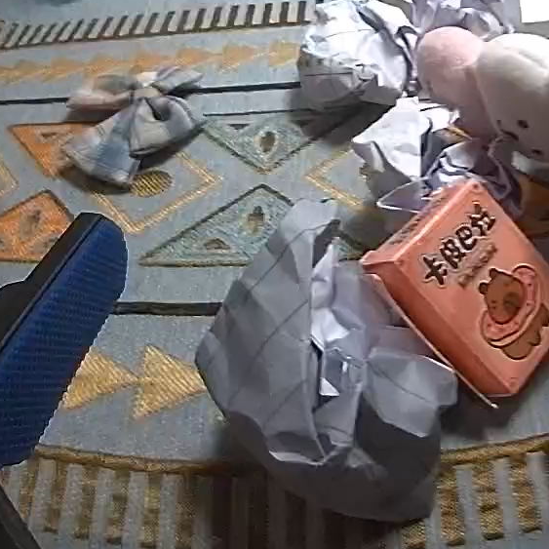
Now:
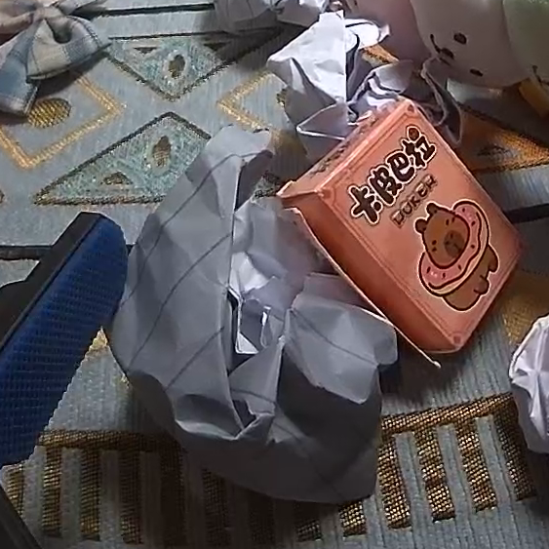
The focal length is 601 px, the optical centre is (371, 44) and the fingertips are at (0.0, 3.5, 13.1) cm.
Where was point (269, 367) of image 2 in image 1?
[348, 406]
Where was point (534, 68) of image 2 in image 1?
out of view
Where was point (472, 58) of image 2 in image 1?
[533, 139]
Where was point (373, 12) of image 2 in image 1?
[446, 96]
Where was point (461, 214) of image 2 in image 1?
[519, 277]
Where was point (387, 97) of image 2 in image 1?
[457, 173]
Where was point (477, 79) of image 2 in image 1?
[538, 156]
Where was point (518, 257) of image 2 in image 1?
out of view
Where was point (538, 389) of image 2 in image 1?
out of view
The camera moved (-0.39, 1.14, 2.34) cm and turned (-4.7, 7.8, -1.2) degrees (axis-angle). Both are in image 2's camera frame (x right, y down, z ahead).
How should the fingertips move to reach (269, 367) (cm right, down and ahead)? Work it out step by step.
Same point in image 1: (348, 406)
Lens distortion: too large to triangulate
Depth ≈ 9.3 cm
Right of the camera ≈ -1.8 cm
Down from the camera ≈ 5.6 cm
Offset = (right, down, depth) − fingertips = (-1.8, 5.6, 9.3) − (0.0, 3.5, 13.1) = (-1.8, 2.1, -3.8) cm
If I closed now, would that point be between the fingertips? maybe
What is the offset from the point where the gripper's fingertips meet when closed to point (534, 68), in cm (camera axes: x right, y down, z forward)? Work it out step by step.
Same point in image 1: out of view, so can't triangulate
Depth ≈ 14.8 cm
Right of the camera = (x − centre x) × depth / focal length = (534 − 371) × 14.8 / 601 = 4.0 cm
Down from the camera = (y − centre y) × depth / focal length = (68 − 44) × 14.8 / 601 = 0.6 cm
Offset = (right, down, depth) − fingertips = (4.0, 0.6, 14.8) − (0.0, 3.5, 13.1) = (4.0, -2.9, 1.7) cm
If I closed now, would that point be between the fingertips? no
